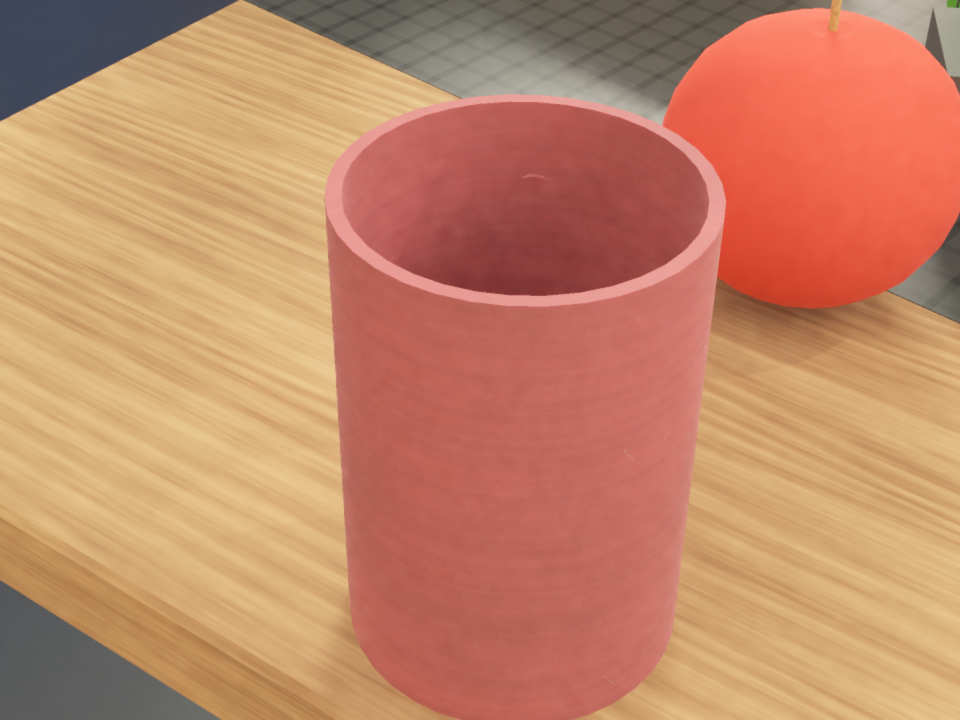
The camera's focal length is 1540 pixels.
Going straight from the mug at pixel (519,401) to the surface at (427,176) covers seven centimetres.
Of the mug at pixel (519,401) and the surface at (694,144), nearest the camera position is the mug at pixel (519,401).
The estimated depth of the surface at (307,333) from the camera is forty-three centimetres.
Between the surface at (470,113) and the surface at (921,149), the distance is fourteen centimetres.
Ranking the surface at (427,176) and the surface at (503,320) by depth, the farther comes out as the surface at (427,176).
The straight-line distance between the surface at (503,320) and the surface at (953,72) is twenty-five centimetres.
